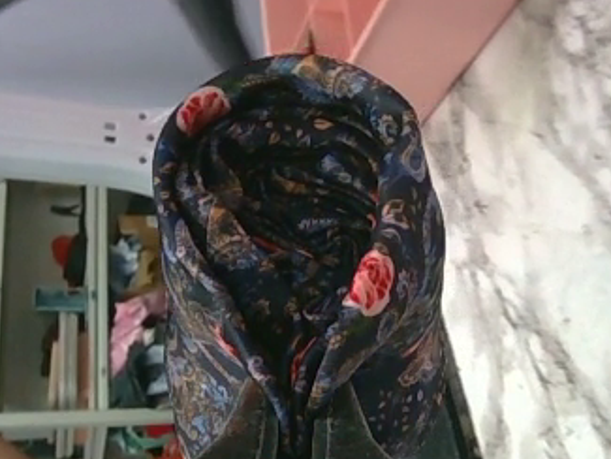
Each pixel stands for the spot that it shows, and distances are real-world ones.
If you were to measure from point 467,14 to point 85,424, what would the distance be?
1.977 meters

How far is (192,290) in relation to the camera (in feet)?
0.449

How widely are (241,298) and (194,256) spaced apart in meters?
0.011

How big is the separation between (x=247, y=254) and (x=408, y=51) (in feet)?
1.111

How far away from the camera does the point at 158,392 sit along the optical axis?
2.194 meters

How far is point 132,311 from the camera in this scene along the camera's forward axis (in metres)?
2.416

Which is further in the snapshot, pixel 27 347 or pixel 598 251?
pixel 27 347

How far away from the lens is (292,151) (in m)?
0.153

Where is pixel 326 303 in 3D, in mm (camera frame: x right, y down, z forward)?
(4, 13, 131)

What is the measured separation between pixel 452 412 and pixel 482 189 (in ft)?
0.485

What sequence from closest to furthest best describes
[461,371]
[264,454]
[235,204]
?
1. [264,454]
2. [235,204]
3. [461,371]

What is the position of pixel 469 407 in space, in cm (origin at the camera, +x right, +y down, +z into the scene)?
(10.4, 11.3, 45.8)

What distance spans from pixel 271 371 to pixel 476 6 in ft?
1.137

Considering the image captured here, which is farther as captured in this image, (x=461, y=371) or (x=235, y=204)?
(x=461, y=371)

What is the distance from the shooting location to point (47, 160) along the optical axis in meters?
0.550

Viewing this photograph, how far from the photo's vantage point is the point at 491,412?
432 mm

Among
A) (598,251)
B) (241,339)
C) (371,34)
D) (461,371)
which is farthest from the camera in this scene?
(461,371)

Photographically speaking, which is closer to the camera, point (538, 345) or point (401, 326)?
point (401, 326)

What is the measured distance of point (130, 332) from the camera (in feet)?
7.717

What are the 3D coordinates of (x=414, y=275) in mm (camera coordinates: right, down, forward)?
(19, 8, 130)

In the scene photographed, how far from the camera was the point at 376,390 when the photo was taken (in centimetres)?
14.1

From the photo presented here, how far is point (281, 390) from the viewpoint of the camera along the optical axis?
12.1 cm

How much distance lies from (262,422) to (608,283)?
0.277 metres
